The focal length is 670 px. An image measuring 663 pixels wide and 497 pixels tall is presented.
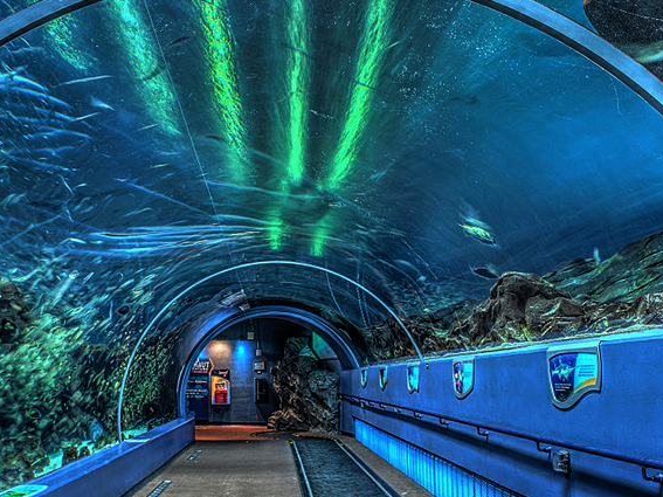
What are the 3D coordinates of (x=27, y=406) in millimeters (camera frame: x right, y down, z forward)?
(-4272, 2222, 9176)

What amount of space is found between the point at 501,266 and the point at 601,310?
2024 millimetres

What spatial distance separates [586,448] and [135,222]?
6042 millimetres

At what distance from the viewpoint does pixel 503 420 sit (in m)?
8.08

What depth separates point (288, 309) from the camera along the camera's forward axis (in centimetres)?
2355

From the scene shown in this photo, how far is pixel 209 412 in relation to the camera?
30.4 meters

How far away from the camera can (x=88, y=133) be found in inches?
240

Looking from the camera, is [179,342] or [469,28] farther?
[179,342]

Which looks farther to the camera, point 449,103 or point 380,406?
point 380,406

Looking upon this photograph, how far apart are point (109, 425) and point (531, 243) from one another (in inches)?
391

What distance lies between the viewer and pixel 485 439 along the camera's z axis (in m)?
8.68

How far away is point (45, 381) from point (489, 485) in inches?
251

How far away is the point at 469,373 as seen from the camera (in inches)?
376

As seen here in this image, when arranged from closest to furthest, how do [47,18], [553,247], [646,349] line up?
[47,18] → [646,349] → [553,247]

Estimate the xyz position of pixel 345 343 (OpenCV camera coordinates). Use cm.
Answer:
(46, 323, 2310)

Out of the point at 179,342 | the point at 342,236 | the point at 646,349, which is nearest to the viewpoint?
the point at 646,349

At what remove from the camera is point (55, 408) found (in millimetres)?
10413

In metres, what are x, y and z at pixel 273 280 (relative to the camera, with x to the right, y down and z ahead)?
(-1.58, 0.85, 18.04)

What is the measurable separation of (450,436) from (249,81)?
6655 millimetres

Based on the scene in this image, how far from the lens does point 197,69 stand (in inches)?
232

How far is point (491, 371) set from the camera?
852cm

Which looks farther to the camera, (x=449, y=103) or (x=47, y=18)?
(x=449, y=103)

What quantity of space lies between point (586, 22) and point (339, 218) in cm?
585
